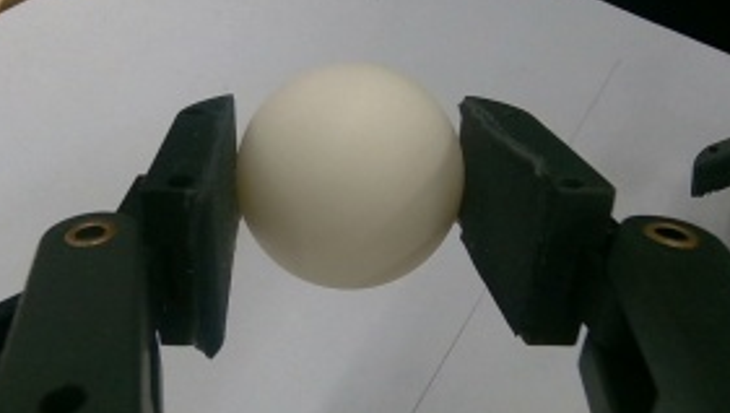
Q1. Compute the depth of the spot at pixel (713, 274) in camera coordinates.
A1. 2.9 in.

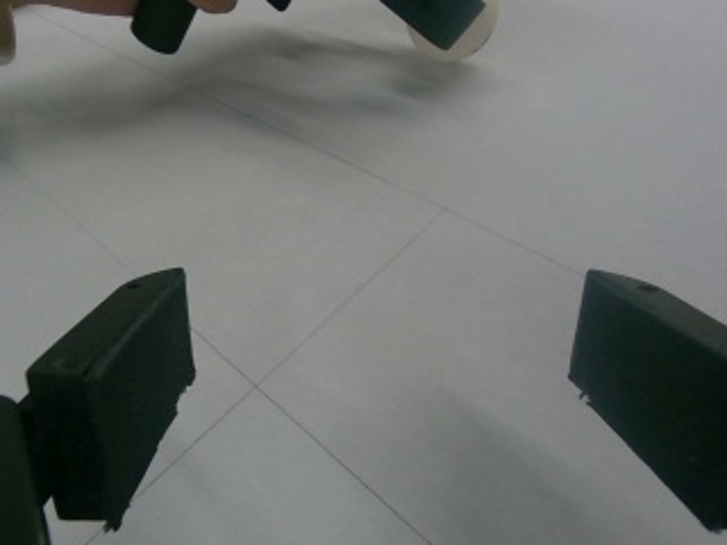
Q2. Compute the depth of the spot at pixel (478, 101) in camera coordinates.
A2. 8.9 in.

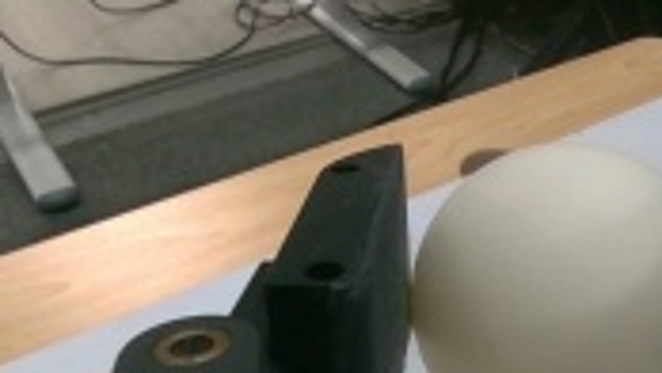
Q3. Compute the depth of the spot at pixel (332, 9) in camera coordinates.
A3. 87.1 in.

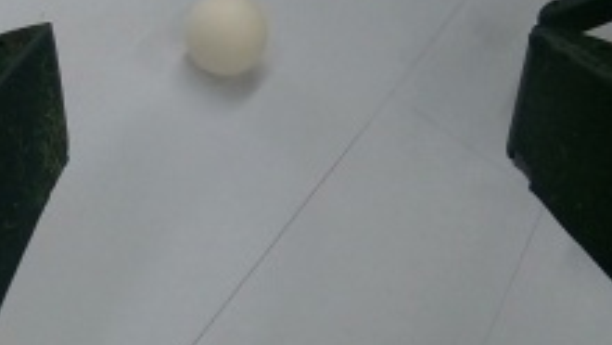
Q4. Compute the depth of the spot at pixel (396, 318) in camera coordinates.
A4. 10.0 in.

